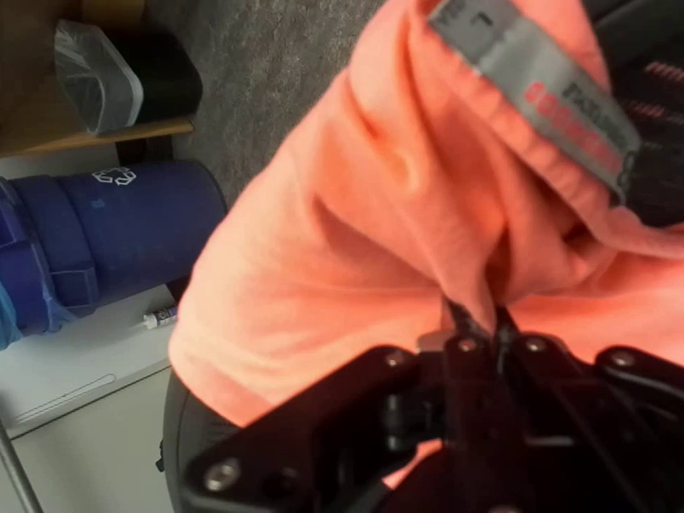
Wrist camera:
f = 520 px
Looking through the camera, the point at [183, 87] is about 208 cm away.
The distance between the lens and the point at [655, 312] is 17 cm.
As the crow flies, the point at [183, 87] to the point at [68, 402] is 143 cm.
